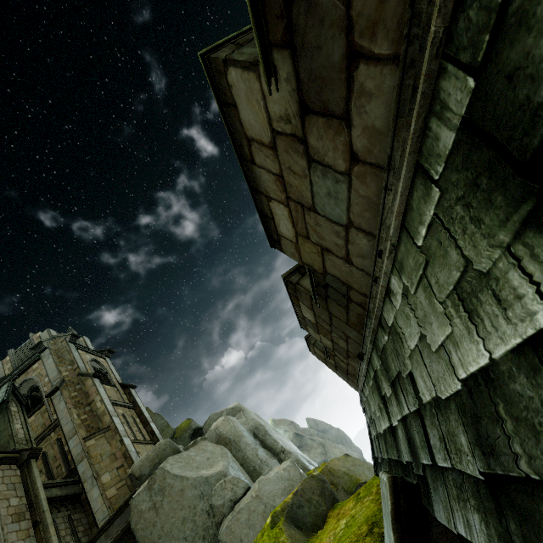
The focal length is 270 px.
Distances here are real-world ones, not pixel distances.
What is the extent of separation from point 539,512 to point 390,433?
3377 mm

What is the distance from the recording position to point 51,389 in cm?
1823

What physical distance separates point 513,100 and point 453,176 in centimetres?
36

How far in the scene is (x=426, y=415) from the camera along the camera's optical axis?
2.18 metres

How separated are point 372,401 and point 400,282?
401 centimetres

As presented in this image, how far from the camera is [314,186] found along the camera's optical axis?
2.48 meters

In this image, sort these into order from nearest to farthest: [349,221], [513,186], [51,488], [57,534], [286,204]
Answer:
[513,186]
[349,221]
[286,204]
[57,534]
[51,488]

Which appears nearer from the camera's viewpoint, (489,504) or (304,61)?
(489,504)

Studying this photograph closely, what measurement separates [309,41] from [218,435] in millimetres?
20817

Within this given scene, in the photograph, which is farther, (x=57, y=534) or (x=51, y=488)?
(x=51, y=488)

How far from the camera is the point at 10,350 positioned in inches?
897

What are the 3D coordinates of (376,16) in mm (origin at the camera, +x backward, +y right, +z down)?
(-1246, 481, -1170)

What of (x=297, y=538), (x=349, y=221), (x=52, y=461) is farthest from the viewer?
(x=52, y=461)

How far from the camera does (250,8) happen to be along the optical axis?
1666mm

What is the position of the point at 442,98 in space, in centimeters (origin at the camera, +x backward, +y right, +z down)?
(-103, 65, -66)

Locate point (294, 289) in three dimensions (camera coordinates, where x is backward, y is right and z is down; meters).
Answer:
(-5.27, 0.45, 0.35)

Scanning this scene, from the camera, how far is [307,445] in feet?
201

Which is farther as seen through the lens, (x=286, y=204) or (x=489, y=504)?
(x=286, y=204)

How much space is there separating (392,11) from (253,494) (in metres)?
15.3

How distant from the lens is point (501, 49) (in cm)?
76

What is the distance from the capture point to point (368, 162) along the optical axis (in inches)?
73.4

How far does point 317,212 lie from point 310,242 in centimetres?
65

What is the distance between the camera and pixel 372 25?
1.28 m
